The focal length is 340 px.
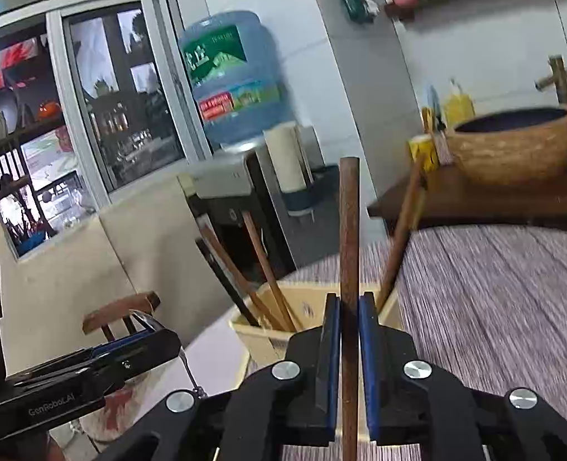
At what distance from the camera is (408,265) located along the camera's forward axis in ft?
1.859

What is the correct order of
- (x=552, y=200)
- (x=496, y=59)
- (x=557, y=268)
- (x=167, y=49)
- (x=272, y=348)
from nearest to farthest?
(x=272, y=348), (x=557, y=268), (x=552, y=200), (x=496, y=59), (x=167, y=49)

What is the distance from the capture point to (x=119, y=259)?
97.6 centimetres

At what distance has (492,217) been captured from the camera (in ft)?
2.221

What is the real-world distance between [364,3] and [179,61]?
2.180ft

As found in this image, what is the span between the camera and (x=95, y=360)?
149 millimetres

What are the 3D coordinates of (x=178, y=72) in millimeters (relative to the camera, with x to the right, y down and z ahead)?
(-394, -549, 1094)

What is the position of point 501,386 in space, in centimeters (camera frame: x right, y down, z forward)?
(21.5, 16.7, 27.4)

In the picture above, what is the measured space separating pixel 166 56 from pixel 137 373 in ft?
3.844

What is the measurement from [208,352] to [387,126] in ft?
2.750

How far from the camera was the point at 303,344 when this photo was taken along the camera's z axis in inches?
3.69

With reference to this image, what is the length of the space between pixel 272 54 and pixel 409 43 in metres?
0.504

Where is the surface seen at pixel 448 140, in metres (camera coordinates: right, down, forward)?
(0.414, -0.229, 0.777)

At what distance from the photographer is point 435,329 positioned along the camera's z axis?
401 mm

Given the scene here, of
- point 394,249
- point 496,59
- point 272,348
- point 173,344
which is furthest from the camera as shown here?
point 496,59

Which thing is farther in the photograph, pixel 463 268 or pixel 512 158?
pixel 512 158

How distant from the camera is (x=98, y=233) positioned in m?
0.934

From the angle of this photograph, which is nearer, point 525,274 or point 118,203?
point 525,274

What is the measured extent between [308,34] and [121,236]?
812mm

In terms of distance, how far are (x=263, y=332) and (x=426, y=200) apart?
672mm

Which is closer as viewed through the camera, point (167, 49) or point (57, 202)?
point (57, 202)

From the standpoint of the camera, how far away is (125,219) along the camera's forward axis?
99.2 centimetres

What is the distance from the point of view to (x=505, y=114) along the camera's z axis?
0.829 m
